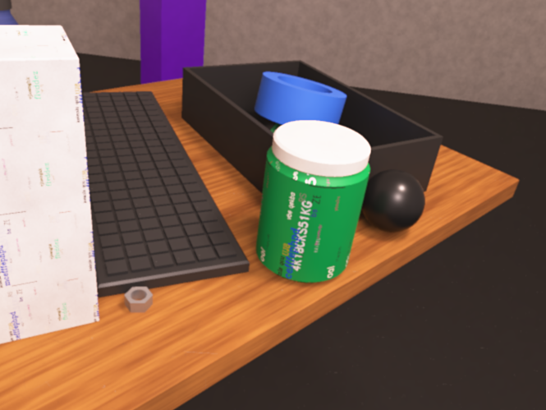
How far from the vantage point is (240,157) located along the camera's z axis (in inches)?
24.34

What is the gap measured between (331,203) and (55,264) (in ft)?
0.690

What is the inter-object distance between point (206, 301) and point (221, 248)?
0.056 meters

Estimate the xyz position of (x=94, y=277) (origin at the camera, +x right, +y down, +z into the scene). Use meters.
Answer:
(-0.129, 0.052, 0.375)

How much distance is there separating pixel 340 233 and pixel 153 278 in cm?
16.2

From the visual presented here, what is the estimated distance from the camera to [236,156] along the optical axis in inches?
24.75

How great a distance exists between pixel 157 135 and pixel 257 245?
0.846 ft

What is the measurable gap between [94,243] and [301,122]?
213mm

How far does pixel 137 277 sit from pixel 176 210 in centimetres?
10.5

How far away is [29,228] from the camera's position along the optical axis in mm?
332

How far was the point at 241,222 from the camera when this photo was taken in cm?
53.7

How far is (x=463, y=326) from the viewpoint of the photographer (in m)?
1.821

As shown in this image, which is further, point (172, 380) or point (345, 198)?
point (345, 198)

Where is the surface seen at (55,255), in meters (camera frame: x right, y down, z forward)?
(-0.148, 0.034, 0.351)

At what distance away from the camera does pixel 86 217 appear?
1.136 ft

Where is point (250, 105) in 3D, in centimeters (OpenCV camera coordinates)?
(-3.6, -15.4, 79.7)

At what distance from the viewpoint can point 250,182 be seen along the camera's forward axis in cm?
61.1

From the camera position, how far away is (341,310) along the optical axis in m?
1.821

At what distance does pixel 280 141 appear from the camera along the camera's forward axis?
41.9 cm
